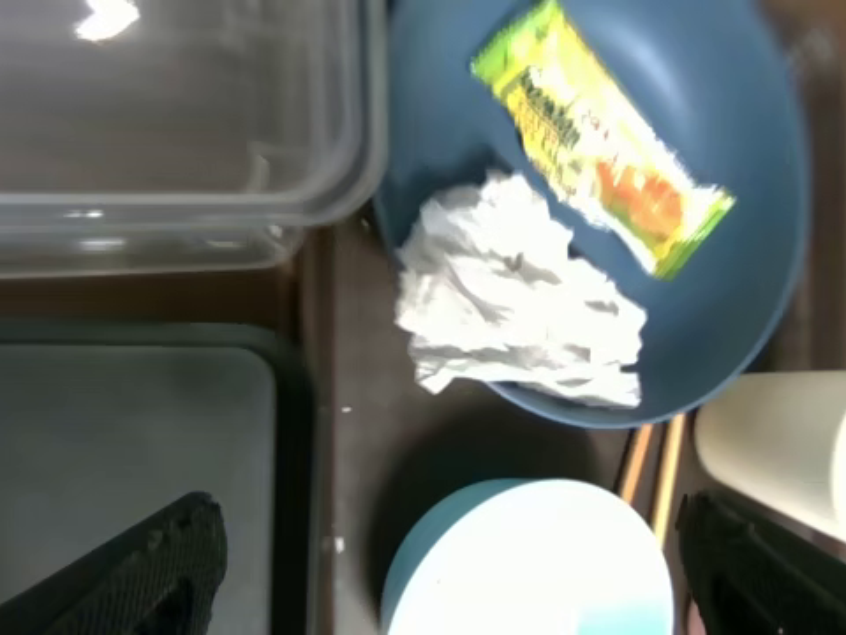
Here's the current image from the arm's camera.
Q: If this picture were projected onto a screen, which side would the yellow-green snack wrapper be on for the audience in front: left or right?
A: Right.
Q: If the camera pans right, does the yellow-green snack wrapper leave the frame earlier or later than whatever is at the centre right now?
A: Later.
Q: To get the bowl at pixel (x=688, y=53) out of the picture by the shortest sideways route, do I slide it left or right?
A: Right.
